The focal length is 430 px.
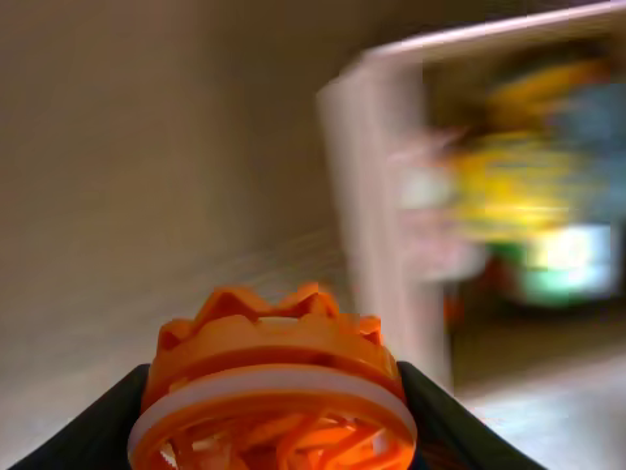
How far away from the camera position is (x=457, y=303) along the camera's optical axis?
1.075 feet

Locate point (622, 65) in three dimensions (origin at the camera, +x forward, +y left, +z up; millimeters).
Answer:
(279, -192, 106)

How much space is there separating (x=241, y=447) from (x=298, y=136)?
0.807 ft

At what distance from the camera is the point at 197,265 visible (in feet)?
0.96

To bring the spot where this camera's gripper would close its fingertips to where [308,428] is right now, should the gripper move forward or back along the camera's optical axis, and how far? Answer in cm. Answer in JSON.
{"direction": "back", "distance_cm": 2.5}

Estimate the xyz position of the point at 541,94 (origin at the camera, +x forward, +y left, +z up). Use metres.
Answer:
(0.257, -0.133, 0.082)

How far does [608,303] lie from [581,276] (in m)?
0.04

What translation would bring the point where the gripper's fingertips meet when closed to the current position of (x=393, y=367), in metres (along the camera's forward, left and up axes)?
(-0.012, -0.024, 0.009)

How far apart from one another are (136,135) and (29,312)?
0.471ft

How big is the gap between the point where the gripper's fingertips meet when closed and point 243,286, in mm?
210

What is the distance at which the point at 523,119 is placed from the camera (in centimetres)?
26.2

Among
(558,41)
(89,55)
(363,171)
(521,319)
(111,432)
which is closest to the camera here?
(111,432)

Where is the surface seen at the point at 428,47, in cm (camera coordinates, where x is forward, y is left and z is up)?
(21.2, -5.6, 9.2)

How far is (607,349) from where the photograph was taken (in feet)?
0.82

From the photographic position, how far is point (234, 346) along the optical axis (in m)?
0.07

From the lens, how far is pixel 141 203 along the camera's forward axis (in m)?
0.28

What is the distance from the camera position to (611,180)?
0.26 metres

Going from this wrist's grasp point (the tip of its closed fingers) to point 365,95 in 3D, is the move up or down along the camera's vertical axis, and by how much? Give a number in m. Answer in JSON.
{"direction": "up", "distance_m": 0.098}

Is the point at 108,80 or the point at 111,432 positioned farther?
the point at 108,80

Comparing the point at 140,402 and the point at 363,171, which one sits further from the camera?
the point at 363,171

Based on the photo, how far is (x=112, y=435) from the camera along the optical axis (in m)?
0.07

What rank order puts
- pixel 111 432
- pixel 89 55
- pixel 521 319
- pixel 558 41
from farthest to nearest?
pixel 521 319, pixel 558 41, pixel 89 55, pixel 111 432

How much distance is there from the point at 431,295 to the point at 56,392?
280mm

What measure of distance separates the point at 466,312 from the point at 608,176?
0.424 ft

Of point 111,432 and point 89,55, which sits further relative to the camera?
point 89,55

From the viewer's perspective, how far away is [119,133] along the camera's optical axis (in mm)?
270

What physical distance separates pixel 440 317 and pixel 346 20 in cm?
22.0
